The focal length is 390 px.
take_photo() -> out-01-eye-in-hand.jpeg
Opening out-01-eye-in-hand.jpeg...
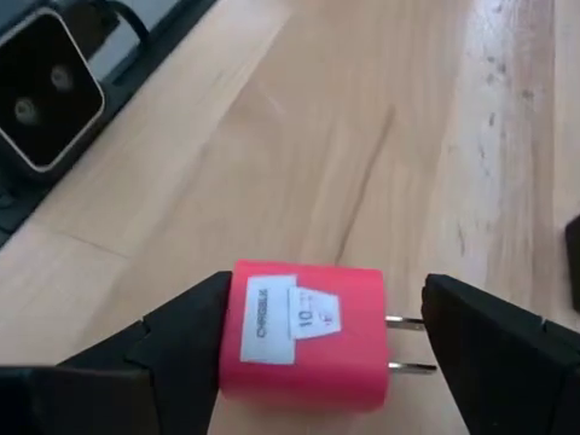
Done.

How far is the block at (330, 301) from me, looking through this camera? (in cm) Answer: 9.0 centimetres.
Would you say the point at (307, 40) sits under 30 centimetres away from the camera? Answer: Yes.
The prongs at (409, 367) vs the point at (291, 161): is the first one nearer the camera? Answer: Yes.
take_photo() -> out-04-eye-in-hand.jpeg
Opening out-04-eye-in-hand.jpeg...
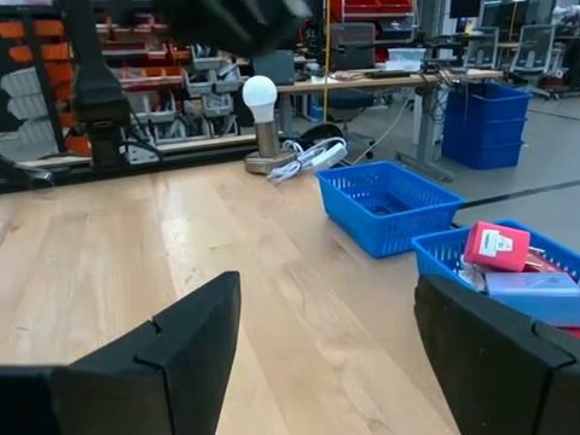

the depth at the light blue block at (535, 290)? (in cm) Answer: 26.4 centimetres.
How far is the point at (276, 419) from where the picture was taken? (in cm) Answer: 25.0 centimetres.
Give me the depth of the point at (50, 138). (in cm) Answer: 240.1 centimetres.
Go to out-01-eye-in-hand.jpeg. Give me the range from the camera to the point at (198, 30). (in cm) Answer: 19.1 centimetres.
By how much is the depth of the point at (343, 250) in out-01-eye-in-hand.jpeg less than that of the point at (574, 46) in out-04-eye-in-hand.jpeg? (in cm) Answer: 434.4 centimetres.
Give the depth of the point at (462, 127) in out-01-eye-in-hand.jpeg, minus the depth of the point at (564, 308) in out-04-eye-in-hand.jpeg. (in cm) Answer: -9.8 centimetres.
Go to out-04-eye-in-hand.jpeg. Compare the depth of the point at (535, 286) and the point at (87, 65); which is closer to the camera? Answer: The point at (535, 286).
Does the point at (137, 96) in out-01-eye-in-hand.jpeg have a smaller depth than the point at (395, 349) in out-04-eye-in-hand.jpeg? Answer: Yes.
